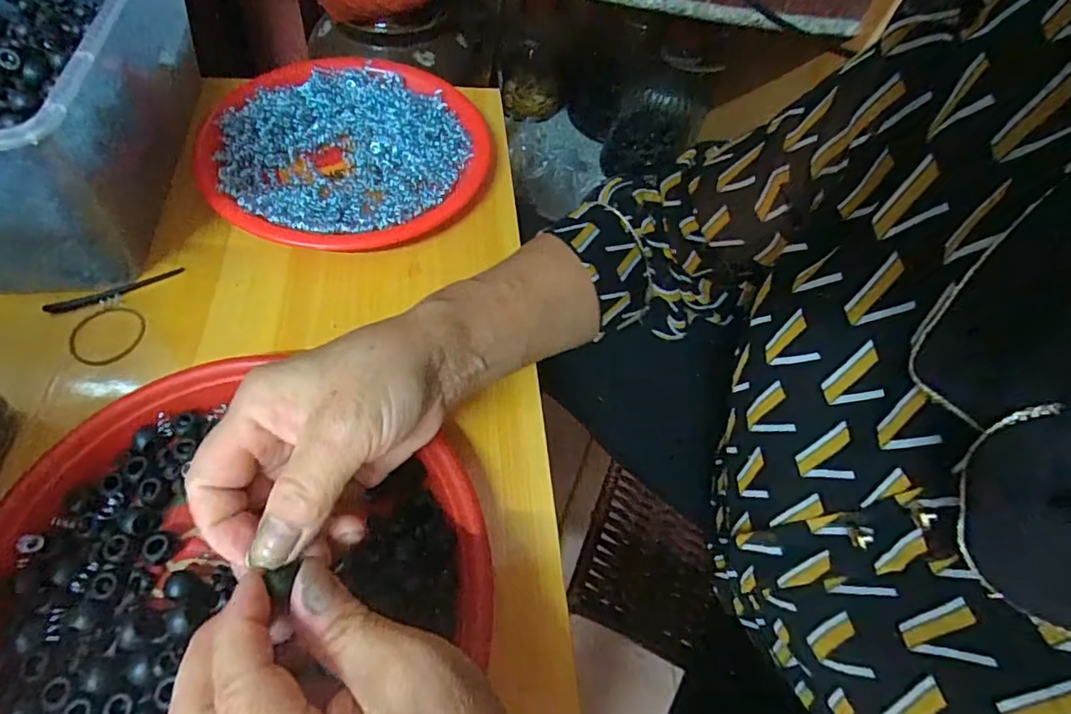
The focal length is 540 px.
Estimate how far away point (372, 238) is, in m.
0.429
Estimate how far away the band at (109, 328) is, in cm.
34.9
